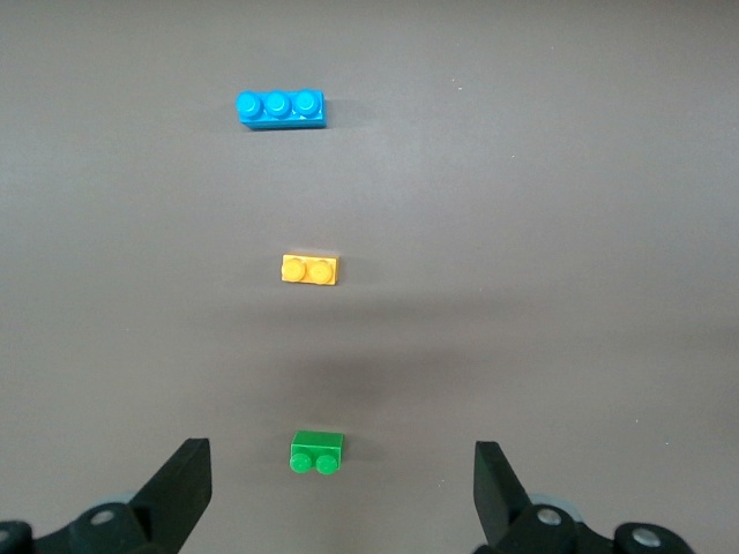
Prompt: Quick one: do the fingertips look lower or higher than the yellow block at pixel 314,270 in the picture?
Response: lower

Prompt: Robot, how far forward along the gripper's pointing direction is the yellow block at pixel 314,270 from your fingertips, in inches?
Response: 14.2

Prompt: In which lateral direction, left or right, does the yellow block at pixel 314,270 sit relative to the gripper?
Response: left

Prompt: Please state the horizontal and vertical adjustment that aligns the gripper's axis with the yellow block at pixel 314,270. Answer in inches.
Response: left: 2.3, up: 1.7

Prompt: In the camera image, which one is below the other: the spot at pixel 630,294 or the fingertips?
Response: the fingertips

